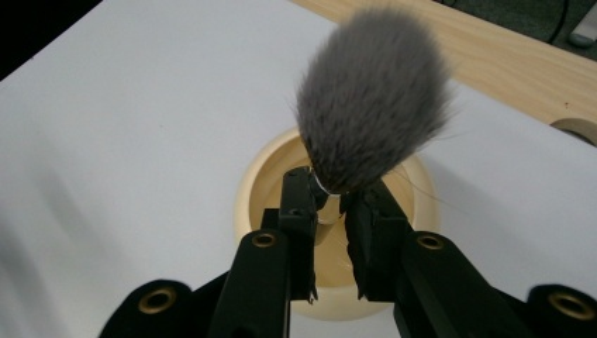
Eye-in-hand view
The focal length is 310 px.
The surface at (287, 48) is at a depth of 31 cm.
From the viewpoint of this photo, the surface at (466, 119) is 25 cm away.
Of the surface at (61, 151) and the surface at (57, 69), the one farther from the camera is the surface at (57, 69).
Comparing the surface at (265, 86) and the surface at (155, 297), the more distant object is the surface at (265, 86).
